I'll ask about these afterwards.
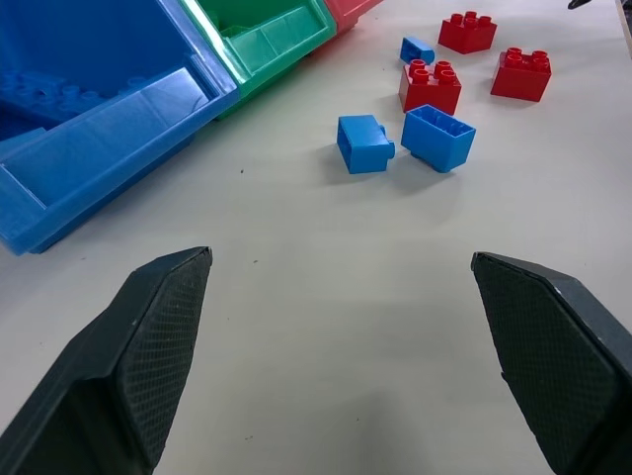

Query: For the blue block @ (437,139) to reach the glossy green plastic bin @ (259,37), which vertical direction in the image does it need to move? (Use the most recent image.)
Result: up
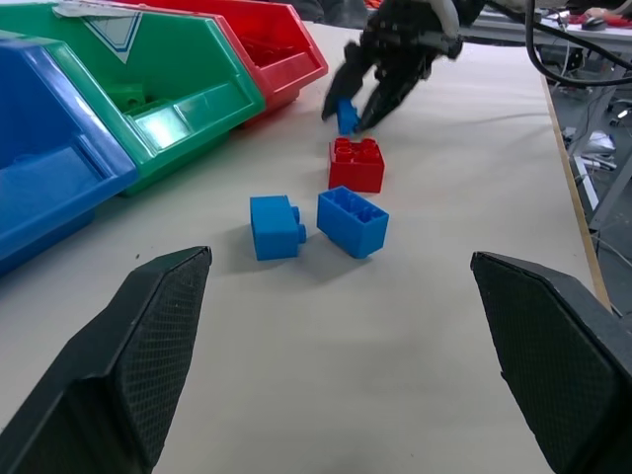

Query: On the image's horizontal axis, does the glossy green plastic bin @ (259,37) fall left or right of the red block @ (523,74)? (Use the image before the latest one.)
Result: left
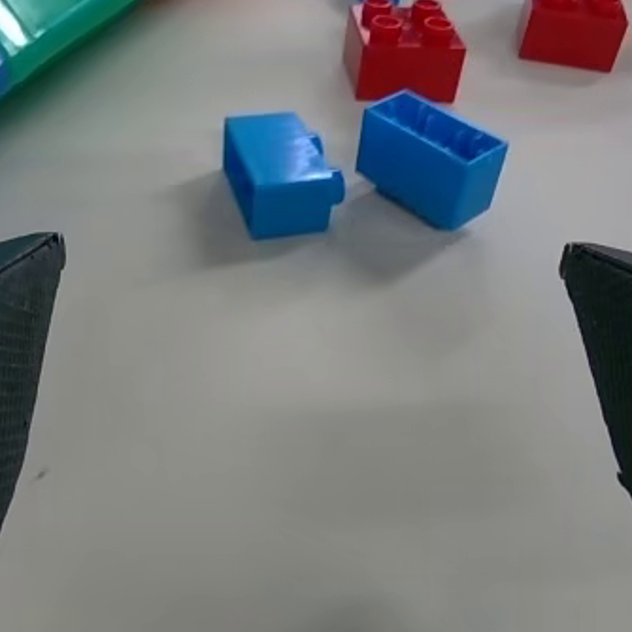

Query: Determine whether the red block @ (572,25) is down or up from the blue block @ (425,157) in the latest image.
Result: up
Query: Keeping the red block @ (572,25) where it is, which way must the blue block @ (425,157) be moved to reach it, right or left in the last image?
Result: right
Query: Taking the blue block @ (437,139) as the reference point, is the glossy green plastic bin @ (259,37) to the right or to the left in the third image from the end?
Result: left
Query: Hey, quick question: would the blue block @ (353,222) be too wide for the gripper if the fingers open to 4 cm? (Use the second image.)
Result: nope
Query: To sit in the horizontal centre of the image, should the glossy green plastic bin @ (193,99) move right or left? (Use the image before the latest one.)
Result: right
